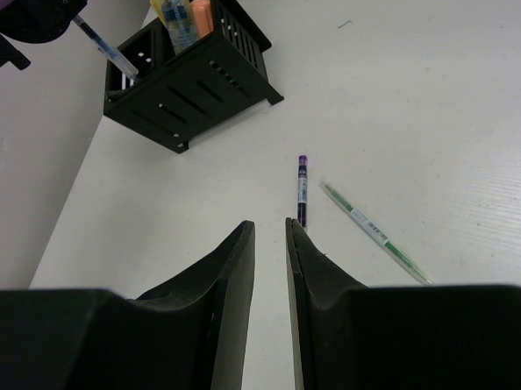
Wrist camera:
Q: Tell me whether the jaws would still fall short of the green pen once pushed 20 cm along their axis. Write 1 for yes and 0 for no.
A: 0
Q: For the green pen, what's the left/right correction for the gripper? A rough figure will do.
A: 8 cm to the right
